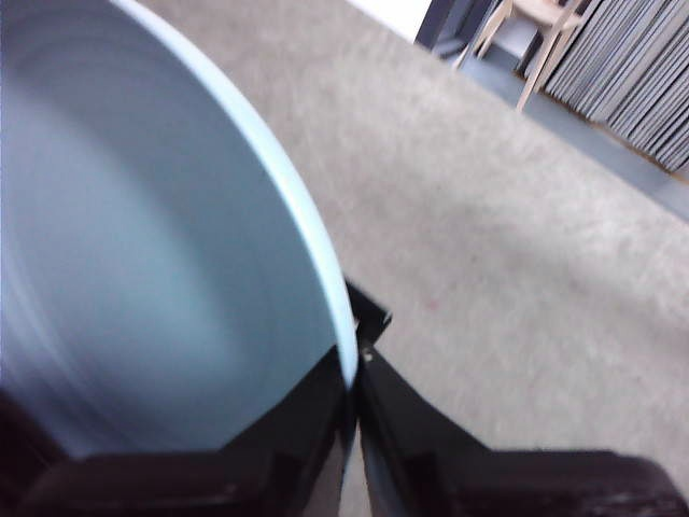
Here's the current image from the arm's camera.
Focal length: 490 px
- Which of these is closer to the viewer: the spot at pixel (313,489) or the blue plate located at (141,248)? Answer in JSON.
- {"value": "spot at pixel (313,489)"}
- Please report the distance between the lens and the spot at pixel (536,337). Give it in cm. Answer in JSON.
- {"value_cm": 44.3}
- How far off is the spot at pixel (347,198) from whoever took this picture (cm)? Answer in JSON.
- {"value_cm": 48.6}
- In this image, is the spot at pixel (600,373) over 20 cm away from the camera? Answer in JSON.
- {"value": true}
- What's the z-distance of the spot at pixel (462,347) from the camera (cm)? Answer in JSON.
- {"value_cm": 40.5}
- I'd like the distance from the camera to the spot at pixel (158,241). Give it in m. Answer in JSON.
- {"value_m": 0.157}
